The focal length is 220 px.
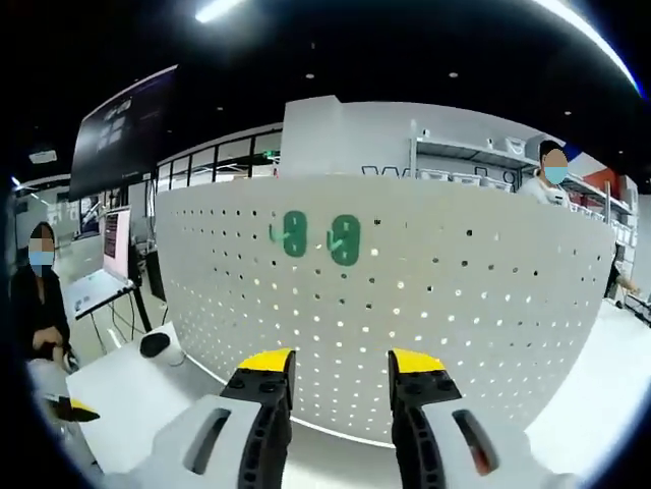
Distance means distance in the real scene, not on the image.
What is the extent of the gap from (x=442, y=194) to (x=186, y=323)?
0.459m

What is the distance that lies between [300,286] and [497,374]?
0.239m

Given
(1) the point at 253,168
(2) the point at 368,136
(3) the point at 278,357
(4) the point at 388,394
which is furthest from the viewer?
(1) the point at 253,168

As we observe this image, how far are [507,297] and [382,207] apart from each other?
140 mm

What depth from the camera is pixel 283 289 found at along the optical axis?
0.721 ft

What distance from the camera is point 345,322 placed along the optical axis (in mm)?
203

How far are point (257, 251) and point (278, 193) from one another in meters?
0.067

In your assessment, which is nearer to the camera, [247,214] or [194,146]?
[247,214]

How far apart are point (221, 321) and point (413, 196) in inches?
11.86

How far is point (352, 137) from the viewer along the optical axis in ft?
8.179

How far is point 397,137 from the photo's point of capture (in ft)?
7.695

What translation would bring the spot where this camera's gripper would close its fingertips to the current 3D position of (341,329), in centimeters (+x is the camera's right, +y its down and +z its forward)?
(-0.8, 2.3, 7.8)

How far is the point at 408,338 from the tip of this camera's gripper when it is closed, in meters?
0.083

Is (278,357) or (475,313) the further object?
(475,313)

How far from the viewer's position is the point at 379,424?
220 mm

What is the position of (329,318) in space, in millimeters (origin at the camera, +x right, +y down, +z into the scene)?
(-9, 67, 208)

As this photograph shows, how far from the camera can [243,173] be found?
374.3 cm

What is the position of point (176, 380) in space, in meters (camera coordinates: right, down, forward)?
(-0.340, 0.272, 0.292)

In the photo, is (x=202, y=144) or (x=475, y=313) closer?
(x=475, y=313)

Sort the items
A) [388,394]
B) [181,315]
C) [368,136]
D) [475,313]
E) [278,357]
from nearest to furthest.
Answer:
[278,357] < [475,313] < [388,394] < [181,315] < [368,136]

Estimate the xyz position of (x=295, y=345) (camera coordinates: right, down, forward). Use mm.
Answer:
(-50, 111, 232)

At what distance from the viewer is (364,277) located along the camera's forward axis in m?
0.187

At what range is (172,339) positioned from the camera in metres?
0.412

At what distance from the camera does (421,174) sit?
184.0 cm

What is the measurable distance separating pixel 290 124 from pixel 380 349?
3.108m

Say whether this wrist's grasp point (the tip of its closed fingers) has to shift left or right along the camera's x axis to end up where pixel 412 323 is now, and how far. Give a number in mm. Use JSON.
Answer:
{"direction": "right", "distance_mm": 56}

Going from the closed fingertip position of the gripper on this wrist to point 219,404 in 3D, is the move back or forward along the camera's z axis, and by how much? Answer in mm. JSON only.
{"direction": "back", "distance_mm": 81}
